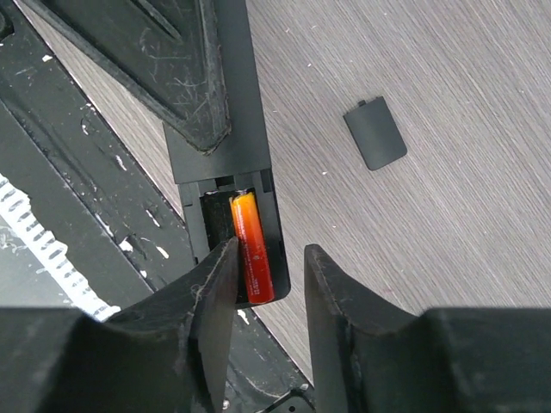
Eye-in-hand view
Question: Of the spot at [348, 295] and the spot at [8, 219], which is a longer way from the camera?
Options: the spot at [8, 219] | the spot at [348, 295]
Answer: the spot at [8, 219]

Question: Camera-to-spot at [460, 280] range?
Options: 0.35 m | 0.89 m | 0.56 m
Answer: 0.35 m

Question: The spot at [411, 26] — depth?
Options: 0.32 m | 0.18 m | 0.56 m | 0.96 m
Answer: 0.32 m

